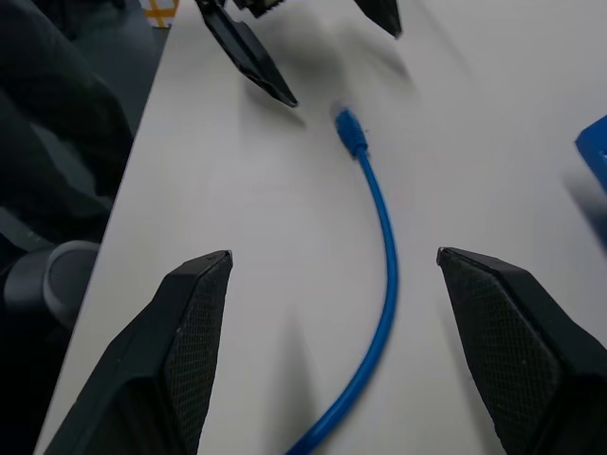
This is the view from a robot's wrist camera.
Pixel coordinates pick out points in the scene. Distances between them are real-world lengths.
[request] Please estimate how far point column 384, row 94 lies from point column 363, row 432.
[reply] approximately 19.1 cm
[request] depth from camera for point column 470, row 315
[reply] approximately 8.5 cm
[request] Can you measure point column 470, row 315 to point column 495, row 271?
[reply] approximately 1.4 cm
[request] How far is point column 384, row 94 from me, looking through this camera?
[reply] approximately 23.4 cm
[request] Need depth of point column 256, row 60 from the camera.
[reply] approximately 22.0 cm
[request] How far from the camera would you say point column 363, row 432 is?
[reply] approximately 13.2 cm
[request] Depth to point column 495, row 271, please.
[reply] approximately 7.6 cm
